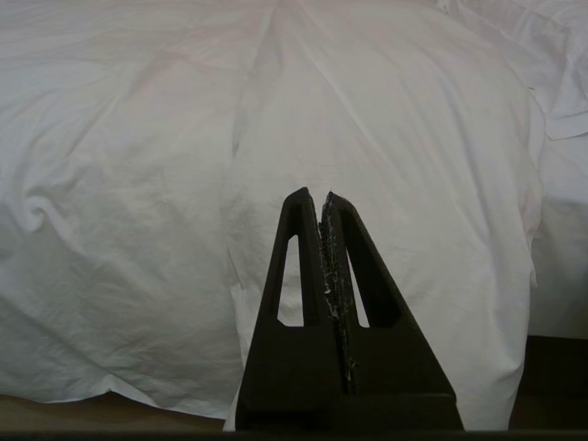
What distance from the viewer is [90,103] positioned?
0.526 m

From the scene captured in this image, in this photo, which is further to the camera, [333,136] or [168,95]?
[168,95]

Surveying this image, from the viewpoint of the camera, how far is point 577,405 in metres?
0.805

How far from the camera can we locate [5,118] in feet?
1.688

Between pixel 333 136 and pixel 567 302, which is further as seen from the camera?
pixel 567 302

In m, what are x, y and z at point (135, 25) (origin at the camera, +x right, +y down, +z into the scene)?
(-0.349, -0.428, 0.882)

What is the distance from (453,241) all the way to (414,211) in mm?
49

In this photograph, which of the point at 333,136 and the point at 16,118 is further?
the point at 16,118

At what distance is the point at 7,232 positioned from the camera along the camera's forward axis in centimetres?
47.4

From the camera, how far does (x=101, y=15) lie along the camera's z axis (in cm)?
97.8

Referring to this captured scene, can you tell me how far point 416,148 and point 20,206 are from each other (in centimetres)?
45.6

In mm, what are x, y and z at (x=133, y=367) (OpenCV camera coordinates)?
(-221, 203, 553)

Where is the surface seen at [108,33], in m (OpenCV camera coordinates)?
(-0.380, -0.384, 0.821)

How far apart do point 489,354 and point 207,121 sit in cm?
39.6

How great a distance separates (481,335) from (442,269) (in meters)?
0.073

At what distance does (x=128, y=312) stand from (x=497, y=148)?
468mm

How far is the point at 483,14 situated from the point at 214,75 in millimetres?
630

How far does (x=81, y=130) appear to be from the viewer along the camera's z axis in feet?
1.619

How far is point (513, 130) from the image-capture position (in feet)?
1.417

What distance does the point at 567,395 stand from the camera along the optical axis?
791 millimetres

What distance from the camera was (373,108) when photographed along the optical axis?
0.439 m
